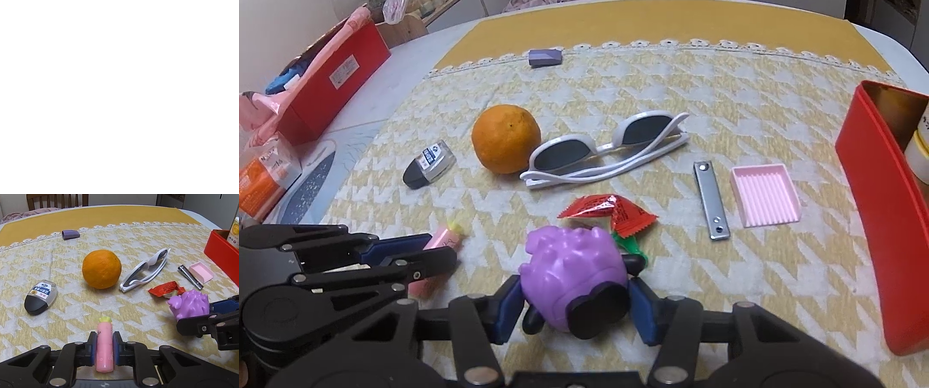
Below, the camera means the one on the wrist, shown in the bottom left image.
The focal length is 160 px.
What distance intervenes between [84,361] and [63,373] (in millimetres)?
29

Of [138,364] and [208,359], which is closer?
[138,364]

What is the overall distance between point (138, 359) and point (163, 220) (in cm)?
46.9

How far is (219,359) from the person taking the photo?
16.4 cm

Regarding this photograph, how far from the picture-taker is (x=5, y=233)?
1.150 feet

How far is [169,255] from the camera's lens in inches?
12.37

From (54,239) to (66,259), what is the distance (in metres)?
0.088

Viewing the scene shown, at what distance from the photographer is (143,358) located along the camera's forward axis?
80 mm

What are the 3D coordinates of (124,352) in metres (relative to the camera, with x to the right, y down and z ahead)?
(0.004, 0.039, 0.096)

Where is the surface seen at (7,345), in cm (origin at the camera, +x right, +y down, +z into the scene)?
(-13.6, 6.6, 15.0)

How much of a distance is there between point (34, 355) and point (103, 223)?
1.252 ft

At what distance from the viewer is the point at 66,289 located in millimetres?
222

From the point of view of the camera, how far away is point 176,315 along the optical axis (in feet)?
0.561

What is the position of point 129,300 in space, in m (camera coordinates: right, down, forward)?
(0.015, 0.013, 0.220)

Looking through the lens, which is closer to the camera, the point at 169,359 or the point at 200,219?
the point at 169,359

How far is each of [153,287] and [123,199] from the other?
1.193 meters

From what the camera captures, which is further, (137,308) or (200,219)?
(200,219)

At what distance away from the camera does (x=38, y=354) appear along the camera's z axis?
80 millimetres

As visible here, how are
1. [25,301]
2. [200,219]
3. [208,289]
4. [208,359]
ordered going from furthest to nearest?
[200,219]
[208,289]
[25,301]
[208,359]

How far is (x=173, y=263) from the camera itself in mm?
294

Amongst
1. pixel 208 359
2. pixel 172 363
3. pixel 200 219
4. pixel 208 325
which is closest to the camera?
pixel 172 363

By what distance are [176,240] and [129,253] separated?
0.148 metres

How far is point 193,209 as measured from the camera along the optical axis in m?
2.150
